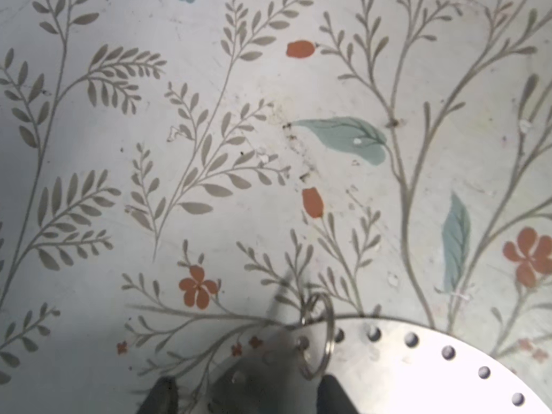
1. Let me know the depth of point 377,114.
12.4 cm.
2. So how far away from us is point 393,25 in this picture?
12.5 cm.
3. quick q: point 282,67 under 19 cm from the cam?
Yes.
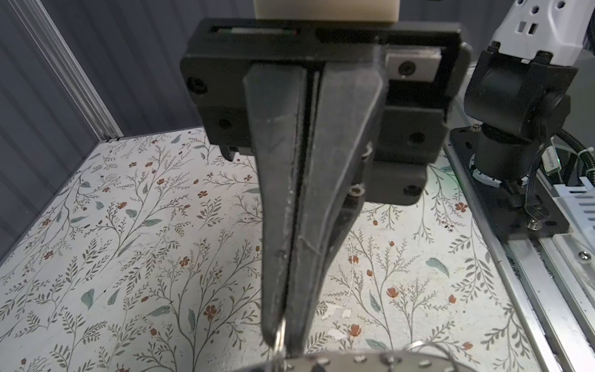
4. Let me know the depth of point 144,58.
67.5 cm.
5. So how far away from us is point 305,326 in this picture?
8.2 cm.
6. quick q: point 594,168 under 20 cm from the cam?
No.
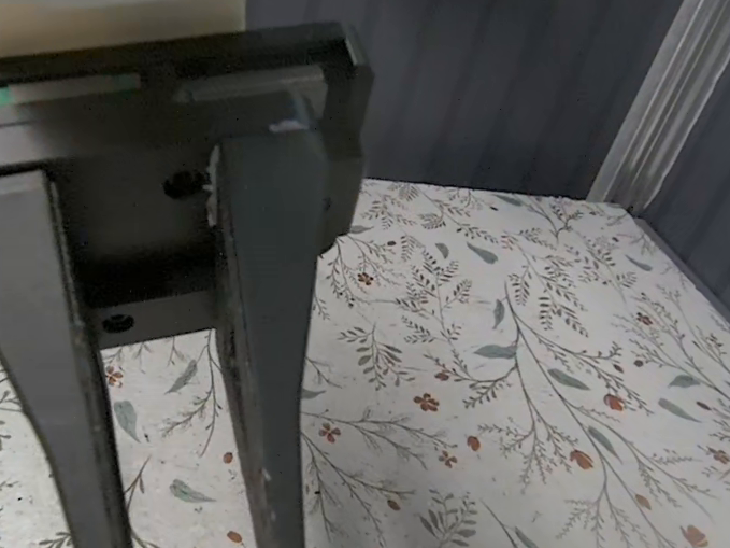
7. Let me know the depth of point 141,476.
38.4 cm.
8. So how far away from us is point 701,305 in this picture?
70.4 cm.
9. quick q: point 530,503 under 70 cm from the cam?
Yes.
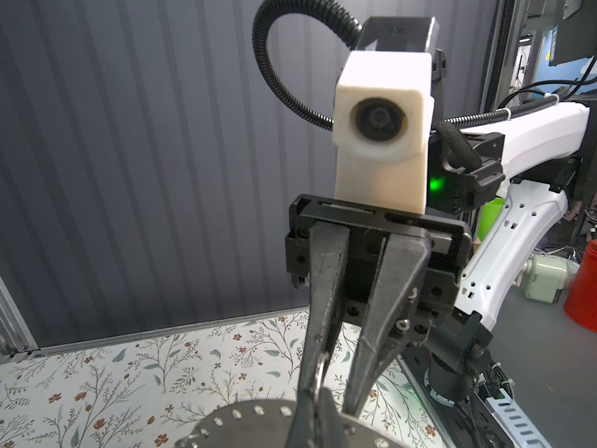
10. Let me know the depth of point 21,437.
42.9 cm.
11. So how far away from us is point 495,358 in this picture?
49.3 cm.
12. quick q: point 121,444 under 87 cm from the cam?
Yes.
